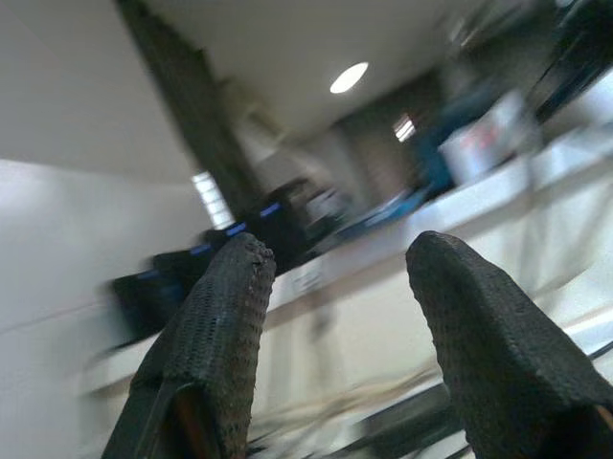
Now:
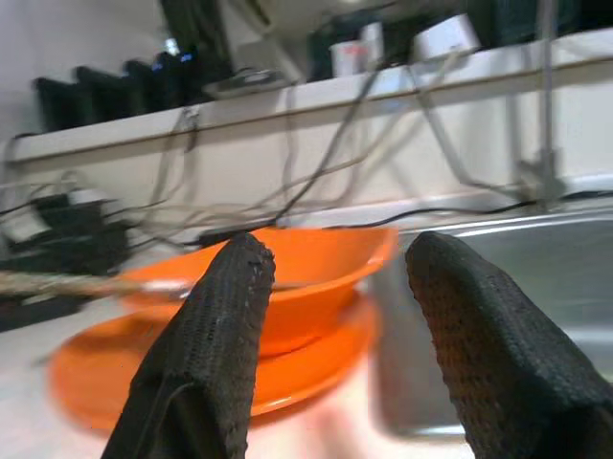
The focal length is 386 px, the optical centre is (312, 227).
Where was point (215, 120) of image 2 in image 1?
[337, 276]
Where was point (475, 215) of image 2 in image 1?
out of view
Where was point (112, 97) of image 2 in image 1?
[194, 274]
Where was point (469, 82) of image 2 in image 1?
out of view
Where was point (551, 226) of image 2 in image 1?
out of view
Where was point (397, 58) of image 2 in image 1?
[555, 132]
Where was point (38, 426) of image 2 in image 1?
out of view
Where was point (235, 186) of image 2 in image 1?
[381, 350]
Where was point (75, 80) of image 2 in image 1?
[151, 270]
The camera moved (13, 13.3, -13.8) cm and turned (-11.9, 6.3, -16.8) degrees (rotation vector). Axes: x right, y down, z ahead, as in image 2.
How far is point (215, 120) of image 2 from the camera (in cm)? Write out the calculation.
In image 1: (337, 276)
Lens distortion: small
Corrected for the turn = (337, 276) rotated by (11.9, -6.3, 16.8) degrees = (291, 195)
Shift in x = 291 - 215 = 76 px
Pixels from centre = 291 - 312 = -21 px
Depth = (focal length * move right - pixels from centre * move ahead) / shift = (386 * 13 - (-21) * (-13.8)) / 76 = (5018 - 289.8) / 76 = 4728.2 / 76 = 62.2 cm
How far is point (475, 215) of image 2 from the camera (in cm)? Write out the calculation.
In image 1: out of view, so can't triangulate
Estimated depth ~ 58.3 cm
